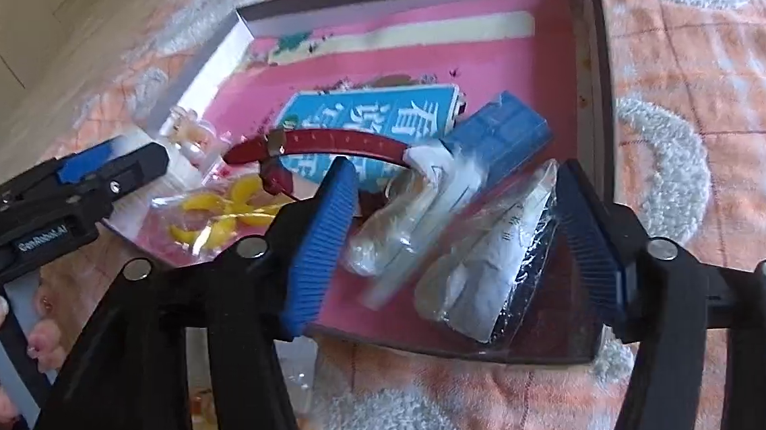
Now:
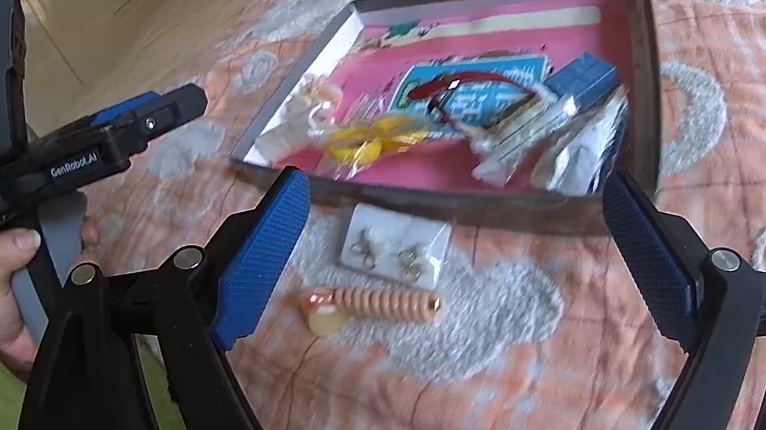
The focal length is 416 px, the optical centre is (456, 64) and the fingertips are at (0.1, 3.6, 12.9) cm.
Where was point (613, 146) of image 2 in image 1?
[534, 262]
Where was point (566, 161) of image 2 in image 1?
[463, 285]
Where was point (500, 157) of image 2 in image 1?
[374, 270]
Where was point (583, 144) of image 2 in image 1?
[488, 259]
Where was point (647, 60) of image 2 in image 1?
[597, 92]
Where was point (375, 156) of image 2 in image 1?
[226, 239]
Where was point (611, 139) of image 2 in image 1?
[532, 252]
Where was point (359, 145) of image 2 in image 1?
[203, 225]
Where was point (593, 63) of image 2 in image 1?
[514, 111]
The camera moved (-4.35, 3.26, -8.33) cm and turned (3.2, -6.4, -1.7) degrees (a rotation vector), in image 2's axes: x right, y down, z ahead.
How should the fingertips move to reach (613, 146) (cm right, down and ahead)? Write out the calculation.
In image 1: (534, 262)
Lens distortion: noticeable, but triangulation still works here
With the camera's turn undone = (534, 262) rotated by (-3.2, 6.4, 1.7) degrees = (580, 300)
Parallax in y = 300 - 146 = 154 px
Pixels from centre = 300 - 64 = 236 px
Depth = (focal length * move down - pixels from centre * move ahead) / parallax = (416 * 3.26 - 236 * (-8.33)) / 154 = (1356.16 - (-1965.88)) / 154 = 3322.04 / 154 = 21.6 cm
Right of the camera ~ 8.7 cm
Down from the camera ~ 4.6 cm
From the fingertips = (right, down, depth) - fingertips = (8.7, 4.6, 21.6) - (0.1, 3.6, 12.9) = (8.6, 1.0, 8.7) cm
Between the fingers? no
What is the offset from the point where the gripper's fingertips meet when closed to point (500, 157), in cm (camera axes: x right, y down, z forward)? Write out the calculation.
In image 1: (374, 270)
Lens distortion: too large to triangulate
Depth ~ 22.6 cm
Right of the camera = (x - centre x) * depth / focal length = (500 - 456) * 22.6 / 416 = 2.4 cm
Down from the camera = (y - centre y) * depth / focal length = (157 - 64) * 22.6 / 416 = 5.1 cm
From the fingertips = (right, down, depth) - fingertips = (2.4, 5.1, 22.6) - (0.1, 3.6, 12.9) = (2.3, 1.5, 9.7) cm
Between the fingers? no
